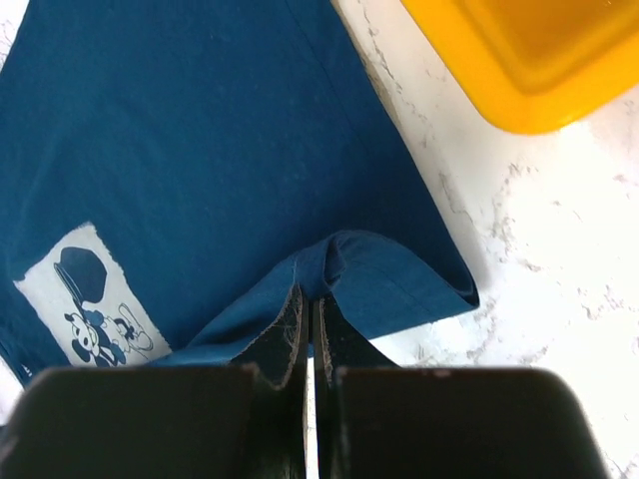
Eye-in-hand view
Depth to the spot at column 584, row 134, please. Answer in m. approx. 0.16 m
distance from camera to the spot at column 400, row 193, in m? approx. 0.20 m
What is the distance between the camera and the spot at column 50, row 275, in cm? approx. 39 cm
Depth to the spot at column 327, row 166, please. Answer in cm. approx. 21 cm
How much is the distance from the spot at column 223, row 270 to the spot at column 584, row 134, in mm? approx. 223 mm
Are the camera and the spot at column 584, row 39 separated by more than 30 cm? no
